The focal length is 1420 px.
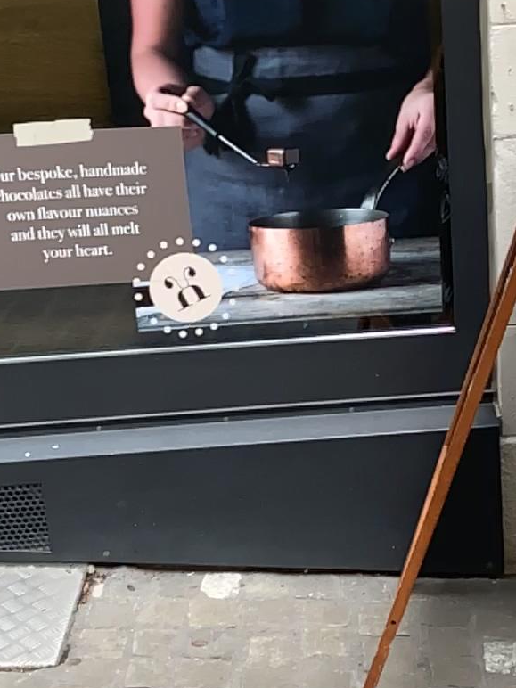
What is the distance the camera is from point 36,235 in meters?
2.72

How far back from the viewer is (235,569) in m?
2.85

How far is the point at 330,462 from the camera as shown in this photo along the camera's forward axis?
9.17 feet

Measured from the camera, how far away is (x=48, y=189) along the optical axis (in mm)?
2683

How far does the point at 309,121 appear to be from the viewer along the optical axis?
2.62 metres

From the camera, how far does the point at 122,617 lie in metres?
2.71

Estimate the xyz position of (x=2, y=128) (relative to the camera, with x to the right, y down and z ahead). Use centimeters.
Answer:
(-48, -41, 274)

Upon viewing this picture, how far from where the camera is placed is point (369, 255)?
107 inches

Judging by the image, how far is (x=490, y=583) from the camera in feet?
9.29

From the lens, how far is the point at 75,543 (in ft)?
9.33
